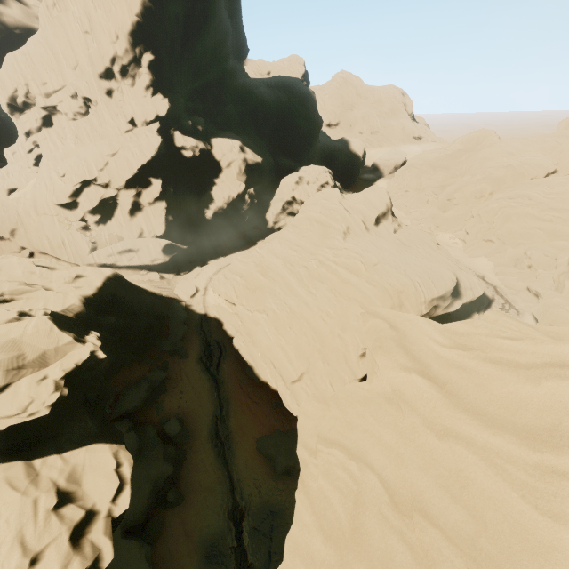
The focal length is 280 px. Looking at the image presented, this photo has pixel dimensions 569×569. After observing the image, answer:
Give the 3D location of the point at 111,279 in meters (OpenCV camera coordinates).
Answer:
(-17.70, -0.50, 29.12)

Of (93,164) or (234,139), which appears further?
(234,139)

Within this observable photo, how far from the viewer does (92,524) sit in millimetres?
10656

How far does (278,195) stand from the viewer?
5594 centimetres

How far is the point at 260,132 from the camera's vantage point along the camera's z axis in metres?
61.7

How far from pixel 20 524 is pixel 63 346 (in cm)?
877

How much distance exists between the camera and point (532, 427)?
572cm

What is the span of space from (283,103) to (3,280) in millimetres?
63207

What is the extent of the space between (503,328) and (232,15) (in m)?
75.5

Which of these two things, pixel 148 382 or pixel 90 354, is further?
pixel 148 382

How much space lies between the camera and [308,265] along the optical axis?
32562 mm

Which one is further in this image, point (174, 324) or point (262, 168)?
point (262, 168)

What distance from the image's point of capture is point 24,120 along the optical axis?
53656 mm

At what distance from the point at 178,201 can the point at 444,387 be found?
157 feet

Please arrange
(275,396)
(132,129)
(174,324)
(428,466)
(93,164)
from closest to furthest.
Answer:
1. (428,466)
2. (275,396)
3. (174,324)
4. (93,164)
5. (132,129)

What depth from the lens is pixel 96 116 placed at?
160ft

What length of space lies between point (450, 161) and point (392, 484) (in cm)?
6814

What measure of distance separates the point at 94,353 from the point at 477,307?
39775 mm

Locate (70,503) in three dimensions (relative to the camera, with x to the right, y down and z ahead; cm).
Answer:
(-823, 844, 1095)

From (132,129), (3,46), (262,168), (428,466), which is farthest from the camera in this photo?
(3,46)

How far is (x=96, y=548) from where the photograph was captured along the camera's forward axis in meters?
10.0

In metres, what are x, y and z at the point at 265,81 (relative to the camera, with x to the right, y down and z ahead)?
(-4.60, -48.87, 68.44)

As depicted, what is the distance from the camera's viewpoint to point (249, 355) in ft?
110
